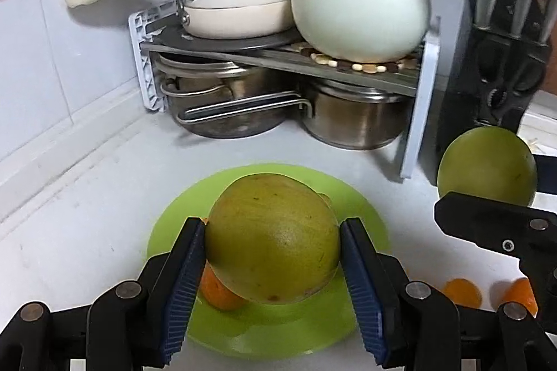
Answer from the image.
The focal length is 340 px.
(1) A sideways reach starts at the large yellow-green round fruit @ (271, 233) and ends at the small orange @ (459, 291). Which image direction is that, left or right?
Solution: right
(2) From the camera's view, can you rule out the large yellow-green round fruit @ (271, 233) being to the right of the small orange @ (459, 291)?
Solution: yes
(3) Sorting objects by depth in ascending order, with depth measured from the camera, which comes last, the large yellow-green round fruit @ (271, 233) or the small orange @ (459, 291)?
Solution: the small orange
(4) Viewed upside down, would the large yellow-green round fruit @ (271, 233) look higher in the photo than the small orange @ (459, 291)?
Solution: no
